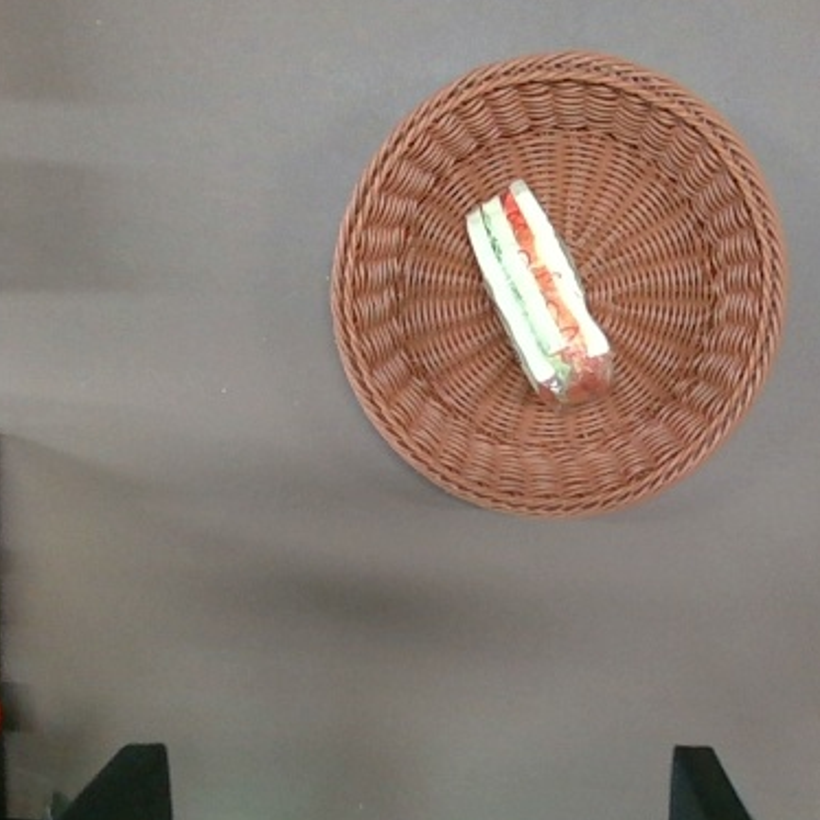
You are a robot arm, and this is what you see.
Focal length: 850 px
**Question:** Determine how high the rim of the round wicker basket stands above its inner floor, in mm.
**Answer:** 42

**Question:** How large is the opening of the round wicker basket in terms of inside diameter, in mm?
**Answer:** 276

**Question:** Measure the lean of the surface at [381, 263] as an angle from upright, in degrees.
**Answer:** 36

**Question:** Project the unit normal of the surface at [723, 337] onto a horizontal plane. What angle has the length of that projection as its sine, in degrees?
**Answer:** 50

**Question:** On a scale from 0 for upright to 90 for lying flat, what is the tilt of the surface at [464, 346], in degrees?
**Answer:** 89

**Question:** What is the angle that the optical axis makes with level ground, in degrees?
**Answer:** 79

